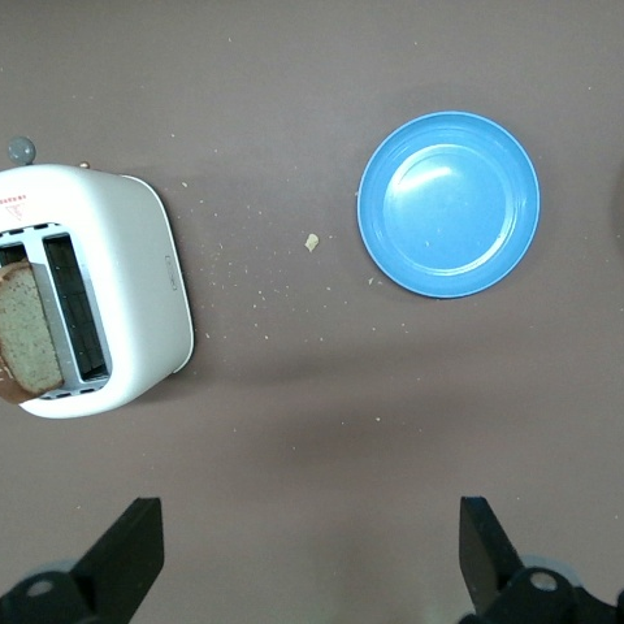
Sweeping sideways from the photo's centre, which direction gets you to the bread slice near [0, 308] before you hit the edge, right or left?
a) right b) left
Answer:
b
Would a negative result for the width of the bread slice near [0, 308] minus the width of the blue plate near [449, 194] indicate a calculation mistake?
a) no b) yes
Answer:
a
With sorted(objs, key=lambda o: -o.x), would the blue plate near [449, 194] appear after or before a detection at the image's centre column?
a) before b) after
Answer:
a
Turning the image 90 degrees counterclockwise, in which half would the blue plate near [449, 194] land, bottom or top?
a) bottom b) top
Answer:
b
Would a negative result for the width of the bread slice near [0, 308] minus the width of the blue plate near [449, 194] indicate a calculation mistake?
a) no b) yes
Answer:
a
